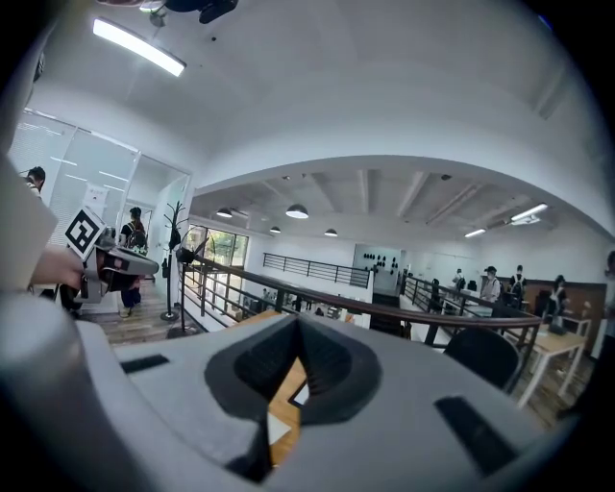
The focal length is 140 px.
**Question:** Tell me the distance from the viewpoint to pixel x=352, y=195.
(A) 8.68 meters
(B) 15.95 meters
(C) 4.72 meters
**Answer:** C

**Question:** How far off is pixel x=304, y=282 from whoever took this picture?
(A) 6.93 meters
(B) 4.24 meters
**Answer:** A

**Question:** Let me know whether pixel x=368, y=194 is farther from the camera than 8 meters.
(A) No
(B) Yes
**Answer:** A

**Question:** For pixel x=356, y=231 and pixel x=318, y=251, whose distance to the camera is larger?
(A) pixel x=318, y=251
(B) pixel x=356, y=231
**Answer:** A

